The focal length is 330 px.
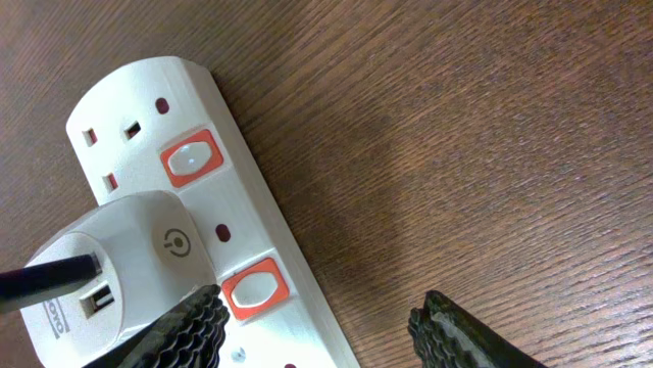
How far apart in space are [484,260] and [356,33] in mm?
97

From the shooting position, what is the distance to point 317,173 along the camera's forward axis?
5.35 inches

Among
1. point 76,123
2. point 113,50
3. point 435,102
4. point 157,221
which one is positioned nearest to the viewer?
point 157,221

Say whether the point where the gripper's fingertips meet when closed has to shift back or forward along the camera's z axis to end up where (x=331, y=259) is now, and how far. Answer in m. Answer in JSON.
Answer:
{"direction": "forward", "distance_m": 0.040}

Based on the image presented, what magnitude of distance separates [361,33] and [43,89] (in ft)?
0.625

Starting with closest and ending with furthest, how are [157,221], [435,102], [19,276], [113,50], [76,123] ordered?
[19,276] < [157,221] < [435,102] < [76,123] < [113,50]

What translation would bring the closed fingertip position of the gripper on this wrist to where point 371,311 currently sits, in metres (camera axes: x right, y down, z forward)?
(0.019, 0.016, 0.035)

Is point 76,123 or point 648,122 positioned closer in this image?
point 648,122

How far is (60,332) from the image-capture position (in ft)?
0.338

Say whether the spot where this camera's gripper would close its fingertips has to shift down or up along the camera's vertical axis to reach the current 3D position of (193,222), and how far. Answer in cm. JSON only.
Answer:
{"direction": "up", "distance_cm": 2.1}

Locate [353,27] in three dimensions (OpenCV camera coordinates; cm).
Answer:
(1.2, -6.1, 12.9)

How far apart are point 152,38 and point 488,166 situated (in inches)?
6.46

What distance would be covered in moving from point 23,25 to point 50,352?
196 mm

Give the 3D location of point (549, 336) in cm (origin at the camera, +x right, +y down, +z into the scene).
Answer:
(7.6, 5.2, 11.0)

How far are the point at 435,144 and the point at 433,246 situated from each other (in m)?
0.037

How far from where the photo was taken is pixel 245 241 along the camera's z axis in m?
0.120

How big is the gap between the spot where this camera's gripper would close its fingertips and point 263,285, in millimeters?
32

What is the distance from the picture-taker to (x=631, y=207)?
10.1cm

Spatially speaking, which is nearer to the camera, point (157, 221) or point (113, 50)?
point (157, 221)

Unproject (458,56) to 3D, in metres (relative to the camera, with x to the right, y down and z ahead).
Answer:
(0.048, -0.045, 0.117)

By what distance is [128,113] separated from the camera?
133 mm

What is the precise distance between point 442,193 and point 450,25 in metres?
0.060

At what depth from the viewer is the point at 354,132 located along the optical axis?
0.131 m

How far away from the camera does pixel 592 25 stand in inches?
4.07

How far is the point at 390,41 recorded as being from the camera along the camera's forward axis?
125mm

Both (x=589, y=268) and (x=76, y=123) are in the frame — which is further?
(x=76, y=123)

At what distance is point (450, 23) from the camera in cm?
11.7
